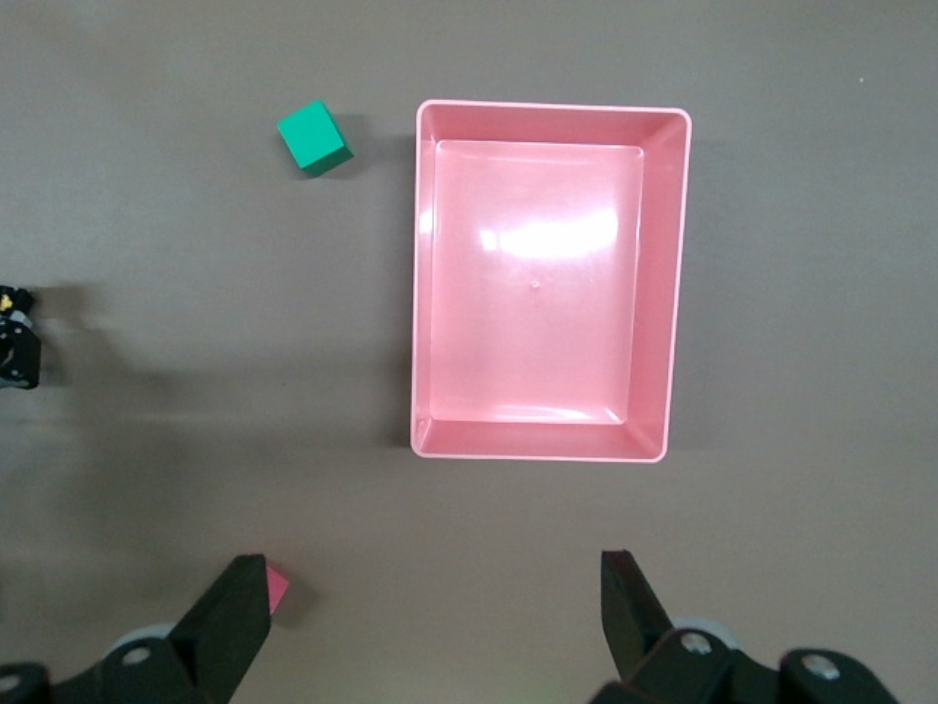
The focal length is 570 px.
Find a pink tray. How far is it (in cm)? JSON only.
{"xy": [425, 280], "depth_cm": 57.7}
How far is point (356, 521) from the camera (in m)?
0.65
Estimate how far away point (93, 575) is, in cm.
65.4
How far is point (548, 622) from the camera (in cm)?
66.7
